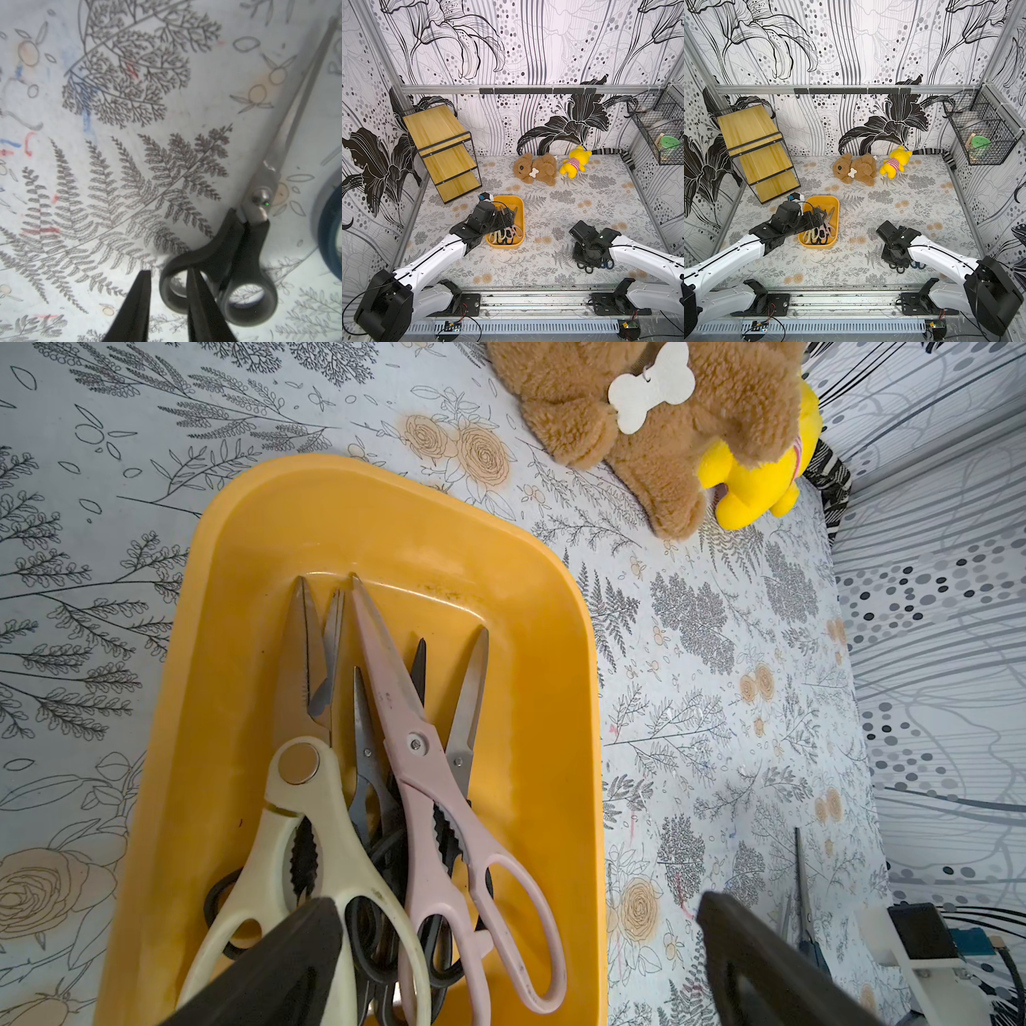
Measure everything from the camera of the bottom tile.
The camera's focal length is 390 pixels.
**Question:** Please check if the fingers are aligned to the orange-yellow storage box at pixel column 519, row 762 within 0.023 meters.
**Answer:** No.

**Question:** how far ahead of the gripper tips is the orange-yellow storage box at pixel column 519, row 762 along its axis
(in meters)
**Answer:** Around 0.125 meters.

